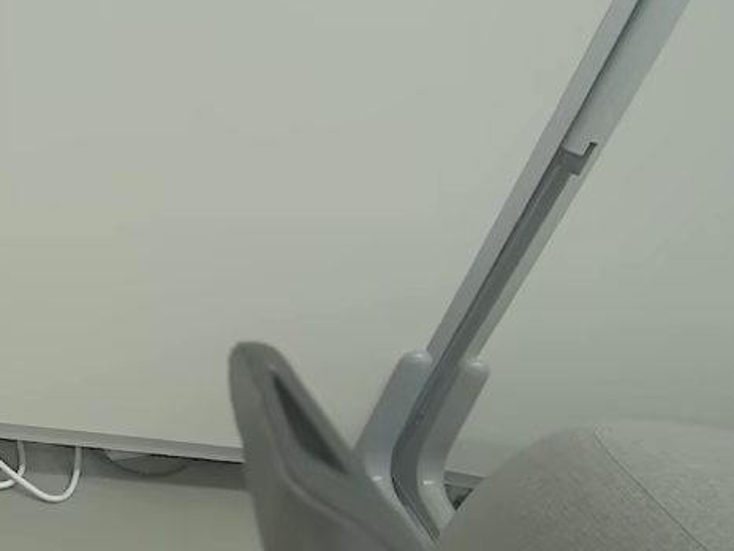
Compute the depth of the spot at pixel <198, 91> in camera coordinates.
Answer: roughly 67.2 cm
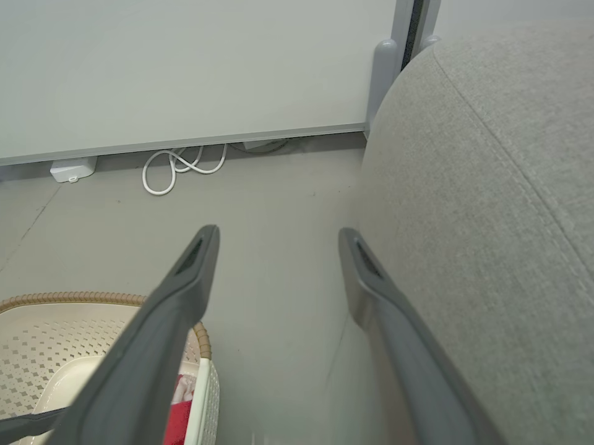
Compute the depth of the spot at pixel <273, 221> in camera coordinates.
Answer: roughly 59.1 cm
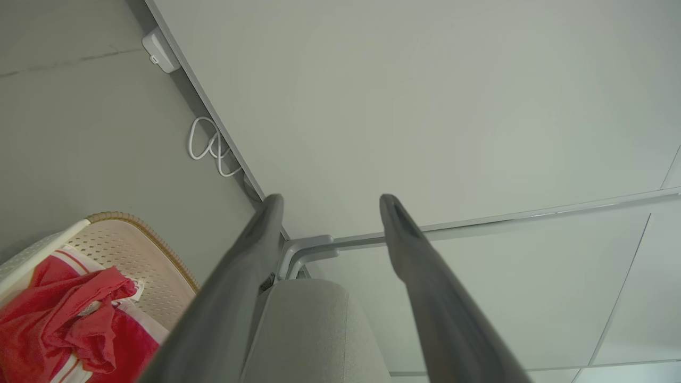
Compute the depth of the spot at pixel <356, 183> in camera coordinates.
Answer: roughly 80.4 cm
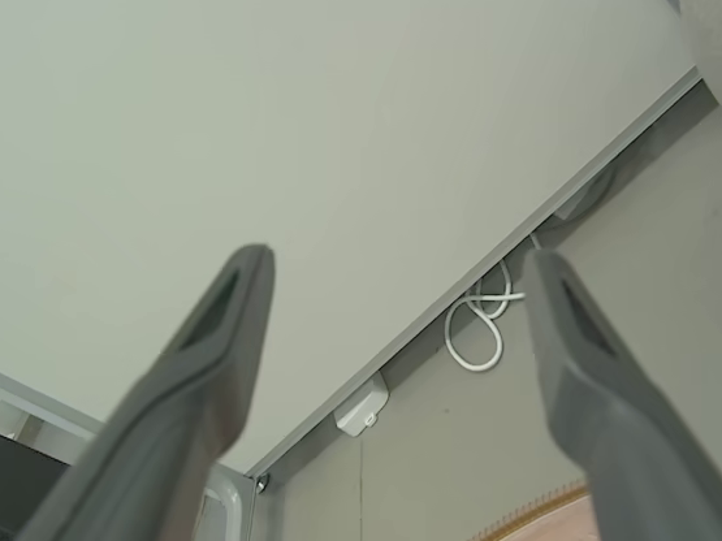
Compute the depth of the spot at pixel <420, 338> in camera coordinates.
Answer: roughly 102.8 cm
